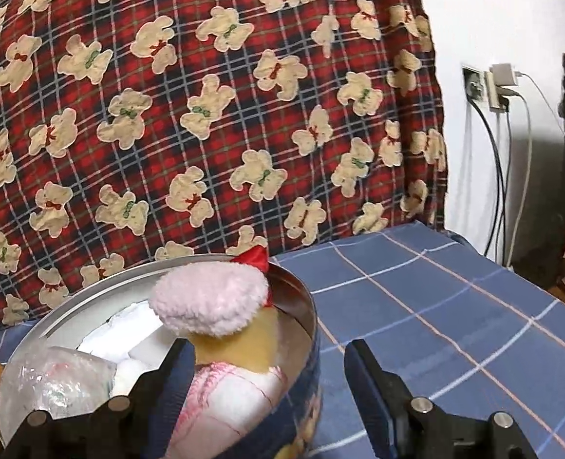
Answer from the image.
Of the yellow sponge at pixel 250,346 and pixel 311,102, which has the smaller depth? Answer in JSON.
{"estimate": "yellow sponge at pixel 250,346"}
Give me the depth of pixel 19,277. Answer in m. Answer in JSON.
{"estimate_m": 0.300}
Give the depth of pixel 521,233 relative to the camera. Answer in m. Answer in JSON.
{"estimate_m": 0.669}
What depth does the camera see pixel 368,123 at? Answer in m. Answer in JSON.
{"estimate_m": 0.429}
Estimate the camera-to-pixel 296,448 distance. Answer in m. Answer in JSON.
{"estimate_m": 0.138}
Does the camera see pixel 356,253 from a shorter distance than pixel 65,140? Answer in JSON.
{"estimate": false}
